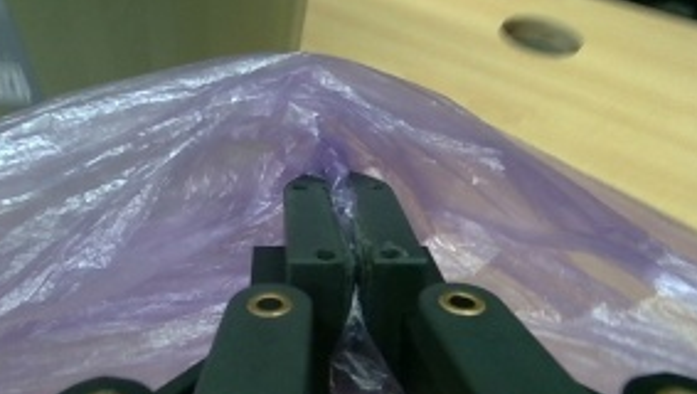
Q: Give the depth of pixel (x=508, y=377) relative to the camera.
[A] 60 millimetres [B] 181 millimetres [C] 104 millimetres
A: [A]
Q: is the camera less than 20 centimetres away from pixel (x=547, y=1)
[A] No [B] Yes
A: [A]
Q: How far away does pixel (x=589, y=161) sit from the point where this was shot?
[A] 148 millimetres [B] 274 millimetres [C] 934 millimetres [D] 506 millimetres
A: [B]
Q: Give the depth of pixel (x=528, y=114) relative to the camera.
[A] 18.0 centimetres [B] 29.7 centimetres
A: [B]
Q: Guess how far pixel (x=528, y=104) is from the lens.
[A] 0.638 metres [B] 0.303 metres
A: [B]
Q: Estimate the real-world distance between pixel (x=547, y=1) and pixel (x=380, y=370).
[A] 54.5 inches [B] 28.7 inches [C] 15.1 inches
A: [C]
